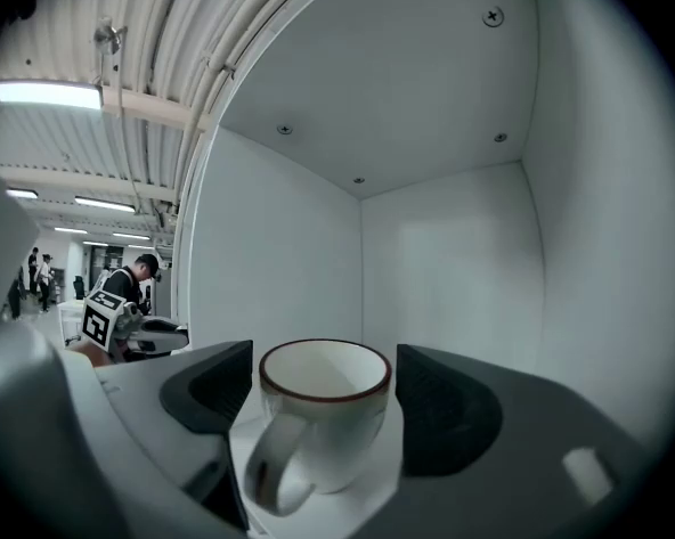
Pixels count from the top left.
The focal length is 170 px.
(1) What depth does the camera see point (376, 116) at, in cm? Just the number.
Solution: 12.9
(2) What's the distance from my viewpoint to point (291, 276), in cm? Just the number.
Solution: 17.3
(3) Depth of point (257, 241) from the viewer, in cm? Just the number.
Solution: 14.6
(4) How far does the camera sit from point (376, 111), in cm? Just the number.
Solution: 12.2
(5) What's the depth of point (411, 239) in this frame, in cm? Just the number.
Solution: 24.4
